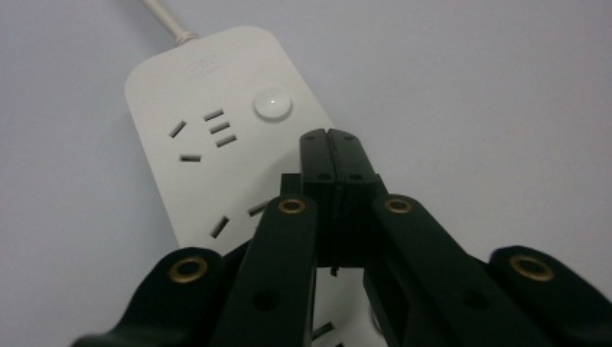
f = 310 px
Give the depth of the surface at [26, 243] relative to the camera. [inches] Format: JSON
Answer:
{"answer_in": 5.2}
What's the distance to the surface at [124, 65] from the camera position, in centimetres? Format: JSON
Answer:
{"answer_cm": 17.2}
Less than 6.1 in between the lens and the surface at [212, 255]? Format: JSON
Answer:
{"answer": true}
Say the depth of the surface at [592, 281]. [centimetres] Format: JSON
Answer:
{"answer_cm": 12.9}
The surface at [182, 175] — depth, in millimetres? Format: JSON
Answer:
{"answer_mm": 113}
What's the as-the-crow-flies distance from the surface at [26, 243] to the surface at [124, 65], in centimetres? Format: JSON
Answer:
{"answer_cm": 10.0}
